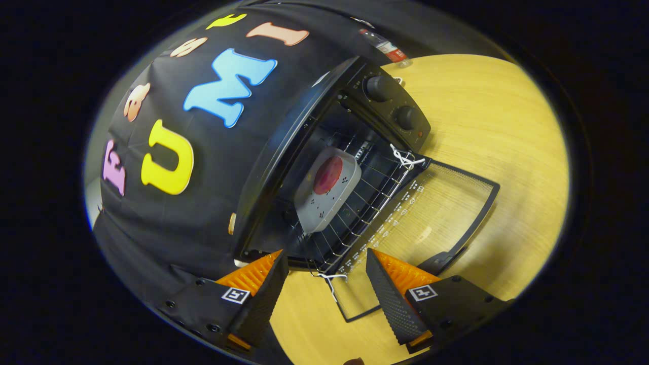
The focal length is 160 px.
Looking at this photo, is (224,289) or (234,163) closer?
(224,289)

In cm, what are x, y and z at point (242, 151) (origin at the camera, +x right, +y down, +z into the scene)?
(-32.1, -14.2, 53.5)

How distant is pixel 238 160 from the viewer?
53.7cm

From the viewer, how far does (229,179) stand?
54.3 centimetres

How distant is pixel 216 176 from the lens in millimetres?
516

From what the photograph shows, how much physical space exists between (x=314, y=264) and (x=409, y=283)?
181 mm

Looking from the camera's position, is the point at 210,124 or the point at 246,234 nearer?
the point at 246,234

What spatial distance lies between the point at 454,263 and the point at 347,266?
0.513ft

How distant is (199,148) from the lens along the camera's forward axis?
1.495 ft

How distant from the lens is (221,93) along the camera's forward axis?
0.415 metres

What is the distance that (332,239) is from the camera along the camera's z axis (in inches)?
9.19

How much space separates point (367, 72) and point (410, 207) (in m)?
0.209

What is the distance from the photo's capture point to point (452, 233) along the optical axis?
0.471ft

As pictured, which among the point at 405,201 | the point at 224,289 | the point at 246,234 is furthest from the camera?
the point at 405,201

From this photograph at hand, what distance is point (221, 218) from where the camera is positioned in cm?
56.3

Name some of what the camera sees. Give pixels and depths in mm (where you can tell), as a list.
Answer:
- wire rack (365, 203)
- white string (325, 277)
- grey tray (326, 189): 274 mm
- toaster oven (324, 151)
- wooden table (497, 151)

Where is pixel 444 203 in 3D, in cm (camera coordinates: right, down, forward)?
(14.9, 2.7, 17.1)

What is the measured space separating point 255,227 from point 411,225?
0.653 feet
